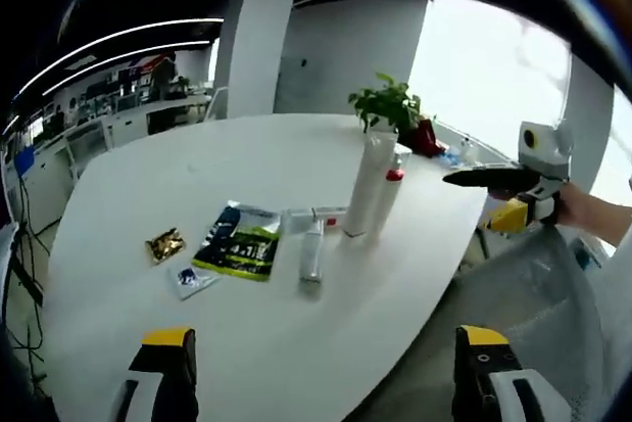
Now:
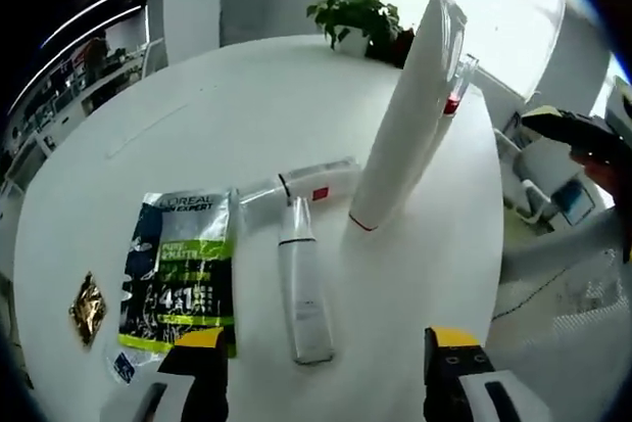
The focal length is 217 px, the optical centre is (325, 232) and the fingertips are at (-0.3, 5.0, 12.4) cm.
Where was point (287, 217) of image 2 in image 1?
[312, 226]
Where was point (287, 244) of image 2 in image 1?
[308, 234]
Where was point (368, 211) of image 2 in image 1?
[350, 225]
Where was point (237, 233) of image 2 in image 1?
[283, 231]
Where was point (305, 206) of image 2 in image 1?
[322, 224]
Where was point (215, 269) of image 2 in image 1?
[269, 242]
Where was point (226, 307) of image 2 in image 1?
[270, 258]
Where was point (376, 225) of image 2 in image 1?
[355, 233]
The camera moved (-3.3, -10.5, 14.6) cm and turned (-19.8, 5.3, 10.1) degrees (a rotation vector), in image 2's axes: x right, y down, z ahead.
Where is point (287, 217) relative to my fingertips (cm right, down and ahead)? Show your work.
In image 1: (312, 226)
Lens distortion: small
With the camera's turn undone = (312, 226) rotated by (19.8, -5.3, -10.1) degrees = (282, 151)
Disparity in y = 151 - 217 = -66 px
Pixels from centre = 151 - 232 = -81 px
Depth = (focal length * move down - pixels from centre * move ahead) / disparity = (217 * (-10.5) - (-81) * 14.6) / (-66) = (-2278.5 - (-1182.6)) / (-66) = -1095.9 / (-66) = 16.6 cm
Right of the camera = (x - centre x) * depth / focal length = (287 - 325) * 16.6 / 217 = -2.9 cm
Down from the camera = (y - centre y) * depth / focal length = (217 - 232) * 16.6 / 217 = -1.1 cm
From the fingertips = (right, down, depth) - fingertips = (-2.9, -1.1, 16.6) - (-0.3, 5.0, 12.4) = (-2.6, -6.1, 4.2) cm
Between the fingers? no
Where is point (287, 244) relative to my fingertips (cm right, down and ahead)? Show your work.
In image 1: (308, 234)
Lens distortion: small
With the camera's turn undone = (308, 234) rotated by (19.8, -5.3, -10.1) degrees = (280, 161)
Disparity in y = 161 - 244 = -83 px
Pixels from centre = 161 - 232 = -71 px
Depth = (focal length * move down - pixels from centre * move ahead) / disparity = (217 * (-10.5) - (-71) * 14.6) / (-83) = (-2278.5 - (-1036.6)) / (-83) = -1241.9 / (-83) = 15.0 cm
Right of the camera = (x - centre x) * depth / focal length = (287 - 325) * 15.0 / 217 = -2.6 cm
Down from the camera = (y - centre y) * depth / focal length = (244 - 232) * 15.0 / 217 = 0.8 cm
From the fingertips = (right, down, depth) - fingertips = (-2.6, 0.8, 15.0) - (-0.3, 5.0, 12.4) = (-2.3, -4.2, 2.6) cm
Between the fingers? no
